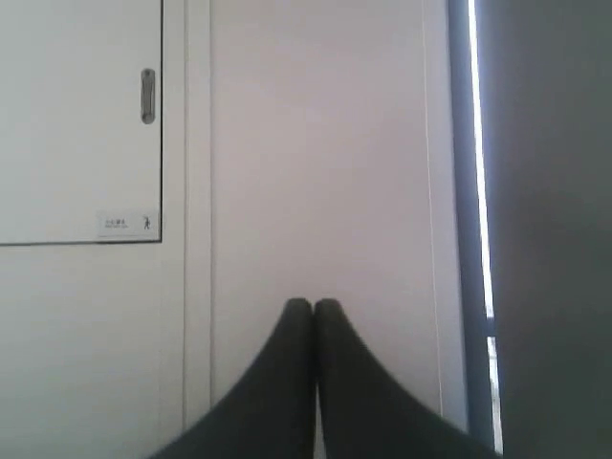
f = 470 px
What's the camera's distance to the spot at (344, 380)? Its depth is about 8.0 centimeters.
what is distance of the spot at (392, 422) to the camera Roughly 6.7 centimeters.
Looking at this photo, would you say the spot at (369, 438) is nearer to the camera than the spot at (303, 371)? yes
